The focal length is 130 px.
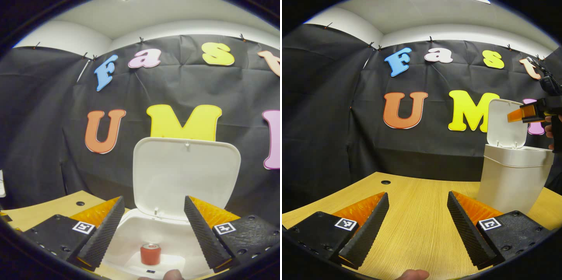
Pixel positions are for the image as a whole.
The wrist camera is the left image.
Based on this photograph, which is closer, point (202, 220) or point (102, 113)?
point (202, 220)

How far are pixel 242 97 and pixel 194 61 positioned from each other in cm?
35.0

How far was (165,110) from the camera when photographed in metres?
0.564

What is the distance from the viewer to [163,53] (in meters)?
0.605

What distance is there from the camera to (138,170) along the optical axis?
0.227m

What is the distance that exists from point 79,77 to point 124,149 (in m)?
0.981

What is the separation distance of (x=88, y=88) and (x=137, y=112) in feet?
1.958

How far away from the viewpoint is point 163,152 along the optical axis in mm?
205

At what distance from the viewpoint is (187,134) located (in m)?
0.508

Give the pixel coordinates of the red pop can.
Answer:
[150,253]

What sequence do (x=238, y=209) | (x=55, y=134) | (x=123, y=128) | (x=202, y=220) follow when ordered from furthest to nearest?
(x=55, y=134)
(x=123, y=128)
(x=238, y=209)
(x=202, y=220)

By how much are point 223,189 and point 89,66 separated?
1.408 m

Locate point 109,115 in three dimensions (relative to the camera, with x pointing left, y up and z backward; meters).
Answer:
(0.190, 0.171, -0.733)

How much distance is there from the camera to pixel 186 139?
18.7 centimetres

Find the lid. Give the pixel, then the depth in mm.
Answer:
(186, 171), 191 mm

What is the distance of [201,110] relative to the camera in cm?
48.2

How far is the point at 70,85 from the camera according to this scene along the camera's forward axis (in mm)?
931

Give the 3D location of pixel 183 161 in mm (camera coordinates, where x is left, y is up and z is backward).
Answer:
(-70, -40, -192)

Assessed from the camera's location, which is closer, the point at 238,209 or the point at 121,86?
the point at 238,209
